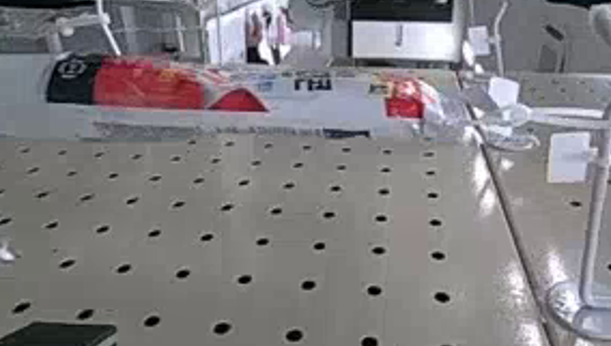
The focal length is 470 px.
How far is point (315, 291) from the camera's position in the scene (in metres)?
0.207

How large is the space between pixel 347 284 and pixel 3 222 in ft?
0.634

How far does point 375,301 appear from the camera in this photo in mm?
199

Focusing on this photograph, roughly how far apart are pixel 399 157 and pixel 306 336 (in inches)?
6.62

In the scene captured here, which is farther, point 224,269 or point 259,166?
point 259,166

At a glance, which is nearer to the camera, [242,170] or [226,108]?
[226,108]

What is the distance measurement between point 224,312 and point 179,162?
15.4 centimetres

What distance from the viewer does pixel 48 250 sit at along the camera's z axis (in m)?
0.242

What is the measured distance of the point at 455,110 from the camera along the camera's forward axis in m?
0.145

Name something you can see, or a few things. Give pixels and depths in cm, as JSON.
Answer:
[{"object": "white-and-red package", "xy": [201, 95], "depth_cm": 15.3}, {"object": "white hook", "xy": [510, 112], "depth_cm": 15.2}, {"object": "cream pegboard", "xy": [308, 241], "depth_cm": 23.9}]

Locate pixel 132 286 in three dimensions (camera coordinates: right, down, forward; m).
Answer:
(-0.076, 0.050, 0.215)

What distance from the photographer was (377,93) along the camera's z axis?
14.3 centimetres

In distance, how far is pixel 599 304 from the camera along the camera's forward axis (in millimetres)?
183

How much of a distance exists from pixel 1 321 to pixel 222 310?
8.9cm

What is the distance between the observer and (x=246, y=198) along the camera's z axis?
280 mm

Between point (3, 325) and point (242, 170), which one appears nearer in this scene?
point (3, 325)

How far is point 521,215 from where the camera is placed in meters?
0.251

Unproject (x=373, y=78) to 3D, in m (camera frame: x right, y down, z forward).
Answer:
(0.022, -0.031, 0.150)
